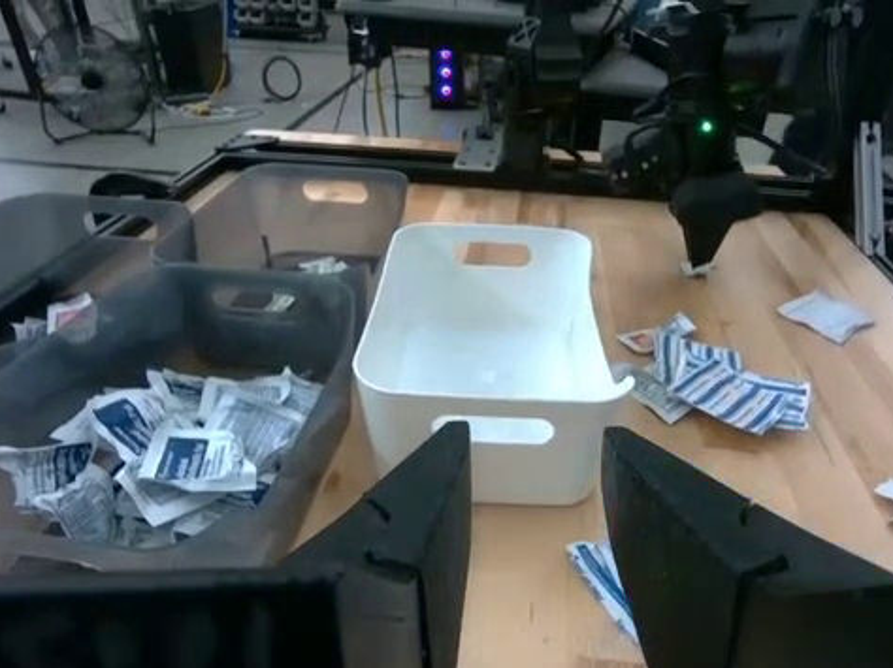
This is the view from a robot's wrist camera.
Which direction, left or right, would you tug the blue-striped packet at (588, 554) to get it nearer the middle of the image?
left
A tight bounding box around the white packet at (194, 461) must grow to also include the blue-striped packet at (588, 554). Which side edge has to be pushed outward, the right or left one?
right
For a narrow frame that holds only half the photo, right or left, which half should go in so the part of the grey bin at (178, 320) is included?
left
